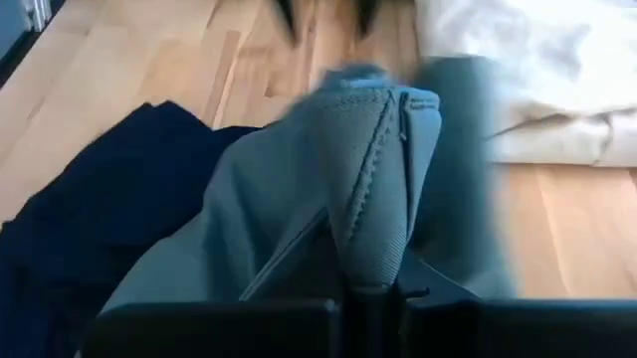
Operator: Using depth, how far is the spot at (42, 183) from the spot at (310, 58)?
Robot: approximately 283mm
Operator: Would you say the spot at (310, 58) is behind the spot at (519, 207), depth-wise, from the camera's view? (Y/N)
Robot: Y
Operator: Find the distance between the spot at (501, 35) and the camera.
Robot: approximately 297mm
